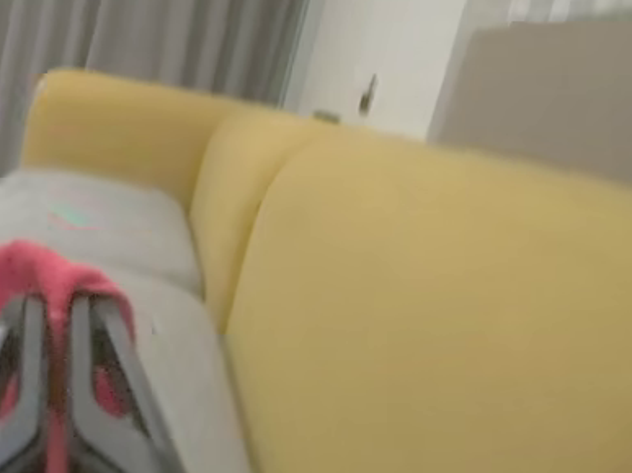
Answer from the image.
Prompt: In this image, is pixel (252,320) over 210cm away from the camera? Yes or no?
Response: no

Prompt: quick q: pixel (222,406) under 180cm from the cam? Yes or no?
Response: yes

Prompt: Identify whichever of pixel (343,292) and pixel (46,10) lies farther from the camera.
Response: pixel (46,10)

